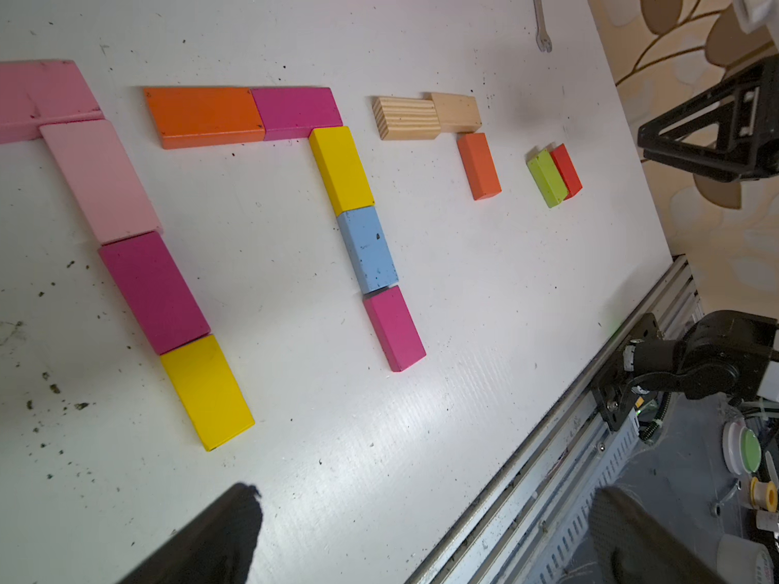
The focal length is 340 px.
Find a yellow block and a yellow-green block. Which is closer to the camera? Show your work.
Yellow block: at (197, 367), depth ~ 19.8 cm
Yellow-green block: at (543, 170), depth ~ 41.0 cm
Depths: 19.8 < 41.0
Answer: yellow block
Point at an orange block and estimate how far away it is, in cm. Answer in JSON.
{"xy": [200, 116], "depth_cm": 21.5}
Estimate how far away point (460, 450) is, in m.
0.308
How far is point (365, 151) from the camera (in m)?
0.293
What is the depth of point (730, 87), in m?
0.258
